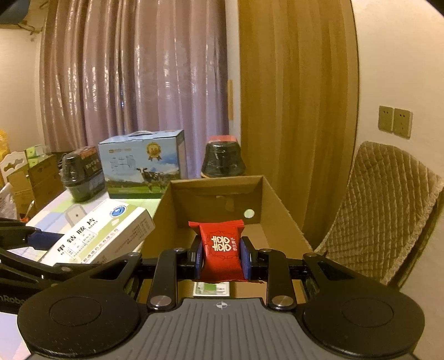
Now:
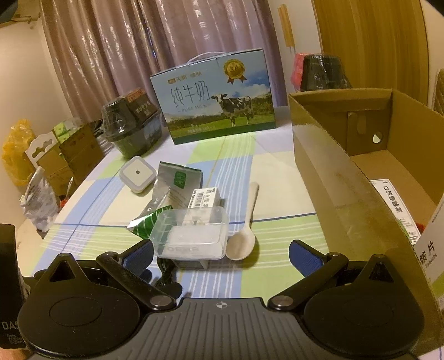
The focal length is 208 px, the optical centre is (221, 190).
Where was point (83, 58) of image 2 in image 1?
[65, 90]
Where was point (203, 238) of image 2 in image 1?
hidden
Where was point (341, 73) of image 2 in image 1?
[234, 158]
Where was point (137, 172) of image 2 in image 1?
[77, 215]
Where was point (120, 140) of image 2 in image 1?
[72, 187]
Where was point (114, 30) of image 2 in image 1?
[95, 71]
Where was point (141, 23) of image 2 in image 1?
[118, 72]
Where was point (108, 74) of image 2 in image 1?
[81, 112]
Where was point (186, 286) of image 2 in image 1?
hidden
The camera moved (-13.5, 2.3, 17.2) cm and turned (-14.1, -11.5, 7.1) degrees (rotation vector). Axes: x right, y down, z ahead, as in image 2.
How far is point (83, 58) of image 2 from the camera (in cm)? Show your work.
Match in image 1: (65, 90)
Lens distortion: too large to triangulate
Depth ≈ 114.6 cm
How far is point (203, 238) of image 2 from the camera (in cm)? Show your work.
Match in image 1: hidden, so can't triangulate
Depth ≈ 23.6 cm
